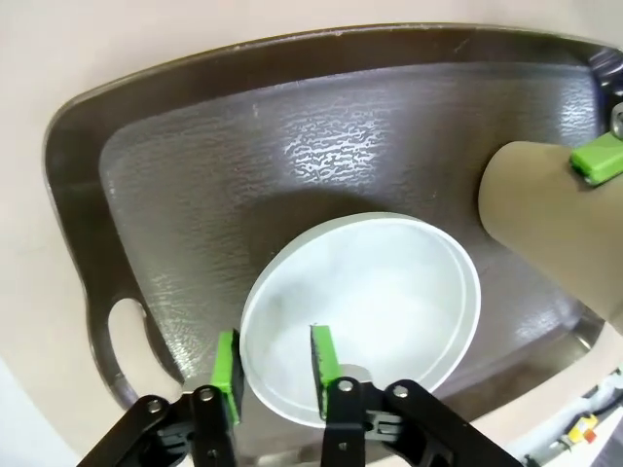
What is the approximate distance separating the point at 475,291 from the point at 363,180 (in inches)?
3.19

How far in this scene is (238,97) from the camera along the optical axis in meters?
0.153

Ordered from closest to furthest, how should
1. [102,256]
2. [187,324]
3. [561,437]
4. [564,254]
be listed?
[564,254] → [102,256] → [187,324] → [561,437]

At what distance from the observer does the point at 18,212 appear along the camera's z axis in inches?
6.01

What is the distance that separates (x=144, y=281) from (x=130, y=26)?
0.434 feet

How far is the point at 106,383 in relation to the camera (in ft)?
0.520

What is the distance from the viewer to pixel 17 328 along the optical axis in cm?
17.6

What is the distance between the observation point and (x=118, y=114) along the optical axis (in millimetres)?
138

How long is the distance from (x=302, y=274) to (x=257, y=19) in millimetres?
125

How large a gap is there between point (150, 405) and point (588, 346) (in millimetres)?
382

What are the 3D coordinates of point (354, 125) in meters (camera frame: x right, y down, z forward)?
(0.025, -0.056, 0.166)

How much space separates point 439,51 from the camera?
6.00 inches

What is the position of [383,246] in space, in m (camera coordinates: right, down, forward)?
(0.038, 0.003, 0.168)

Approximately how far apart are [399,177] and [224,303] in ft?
0.383

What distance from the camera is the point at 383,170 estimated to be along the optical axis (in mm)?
177

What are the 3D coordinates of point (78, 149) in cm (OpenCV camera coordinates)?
(-10.5, -4.2, 13.7)

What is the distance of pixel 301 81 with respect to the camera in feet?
0.506

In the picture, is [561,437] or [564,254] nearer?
[564,254]

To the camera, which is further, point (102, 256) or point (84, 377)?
point (84, 377)

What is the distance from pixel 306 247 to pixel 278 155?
0.050m

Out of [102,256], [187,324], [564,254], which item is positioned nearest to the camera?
[564,254]

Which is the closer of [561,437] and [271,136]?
[271,136]

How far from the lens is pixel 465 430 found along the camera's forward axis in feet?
0.264
